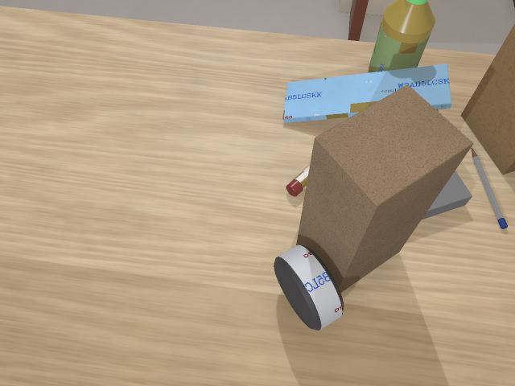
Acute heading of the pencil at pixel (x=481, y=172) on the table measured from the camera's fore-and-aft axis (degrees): 6 degrees
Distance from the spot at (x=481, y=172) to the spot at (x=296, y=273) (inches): 12.1in
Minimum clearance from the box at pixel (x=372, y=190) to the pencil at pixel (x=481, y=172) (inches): 5.1in
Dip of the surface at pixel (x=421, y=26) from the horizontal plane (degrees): 55 degrees
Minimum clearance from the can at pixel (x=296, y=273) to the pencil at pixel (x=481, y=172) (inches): 9.2in
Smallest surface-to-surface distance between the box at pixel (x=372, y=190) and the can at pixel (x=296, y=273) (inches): 0.4in
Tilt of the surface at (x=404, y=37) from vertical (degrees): 1 degree
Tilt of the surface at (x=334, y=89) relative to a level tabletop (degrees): 17 degrees
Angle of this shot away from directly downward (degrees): 30 degrees
